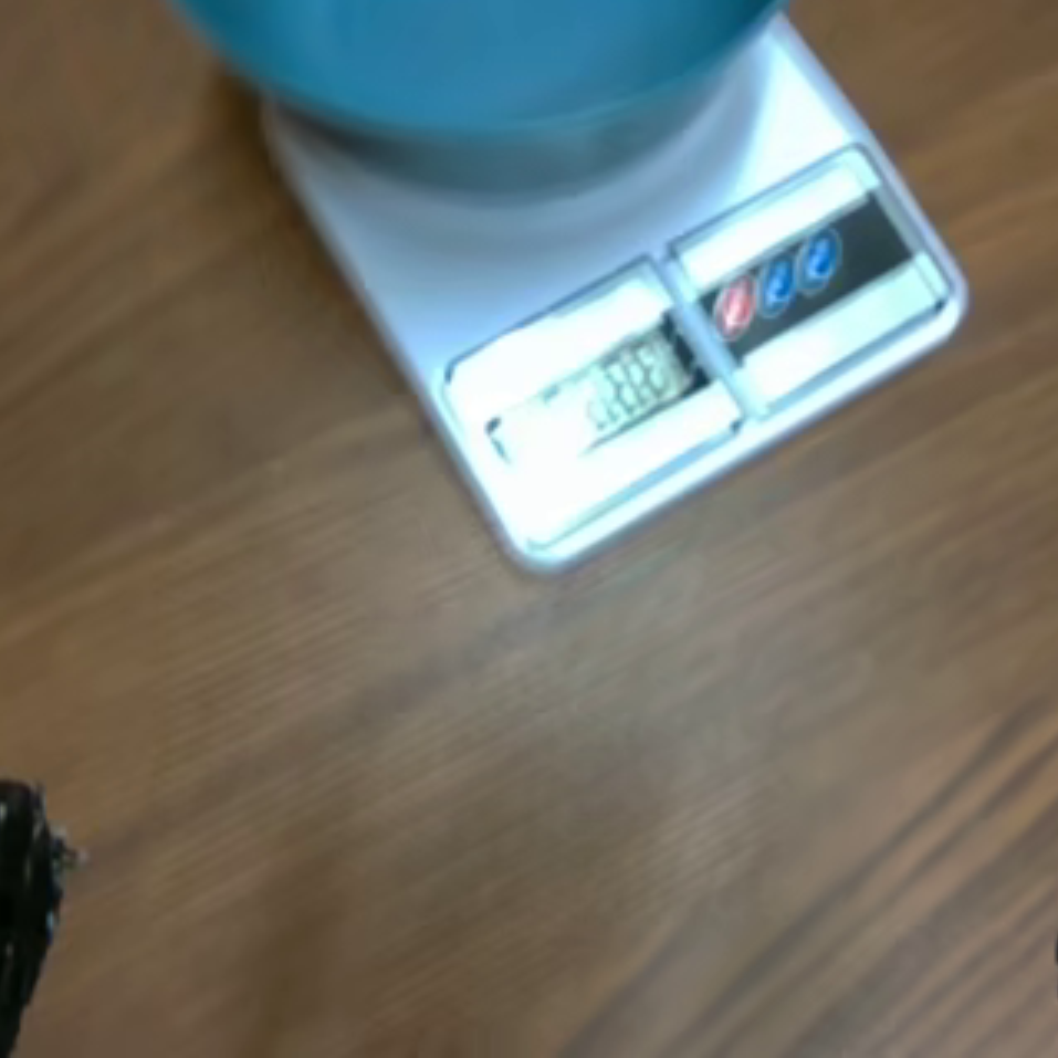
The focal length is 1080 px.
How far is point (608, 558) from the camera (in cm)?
30.9
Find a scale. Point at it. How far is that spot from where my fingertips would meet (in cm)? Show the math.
Where the fingertips would meet: at (570, 844), depth ≈ 9.5 cm
Scale: at (631, 323), depth ≈ 30.6 cm
Forward = object depth - fingertip depth = 30.6 - 9.5 = 21.1 cm
Right of the fingertips ≈ 1.5 cm
Down from the fingertips ≈ -7.3 cm
Straight-line distance = sqrt(forward^2 + right^2 + down^2) = sqrt(21.1^2 + 1.5^2 + (-7.3)^2) = 22.4 cm
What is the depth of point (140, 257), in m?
0.332
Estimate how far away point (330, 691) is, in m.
0.298
